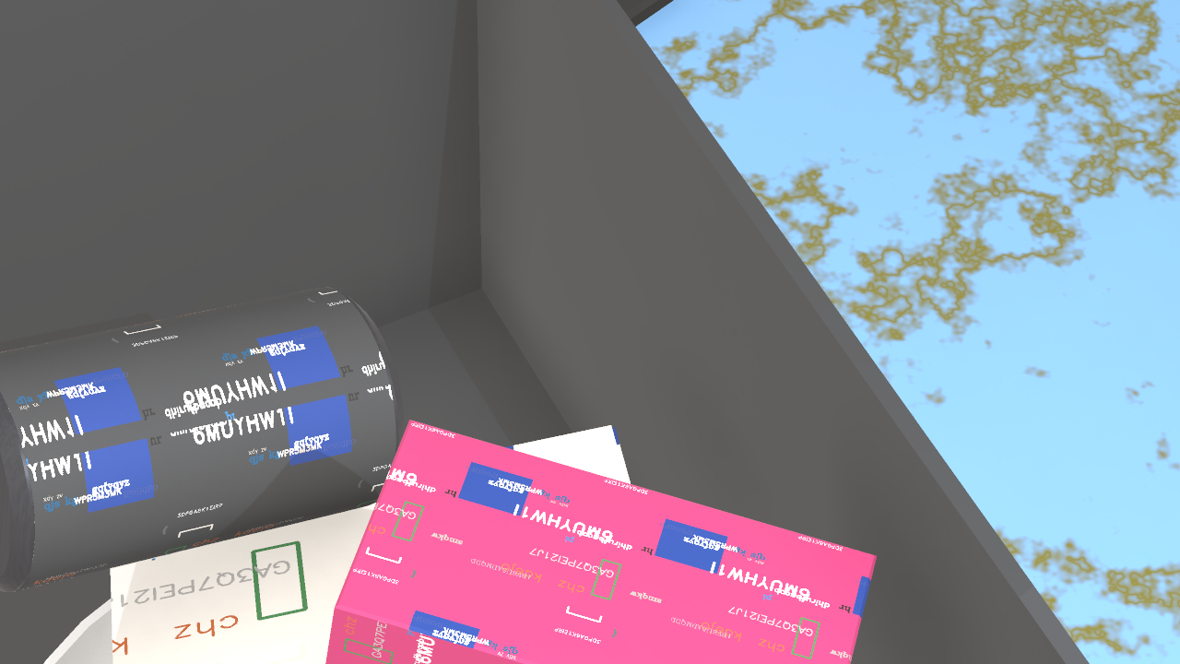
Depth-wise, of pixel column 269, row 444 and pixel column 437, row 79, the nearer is pixel column 269, row 444.
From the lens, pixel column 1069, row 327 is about 1161 millimetres away.
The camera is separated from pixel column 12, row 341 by 1068 millimetres.
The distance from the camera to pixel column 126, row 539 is 913 millimetres.
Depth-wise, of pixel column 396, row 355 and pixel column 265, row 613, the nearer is pixel column 265, row 613.
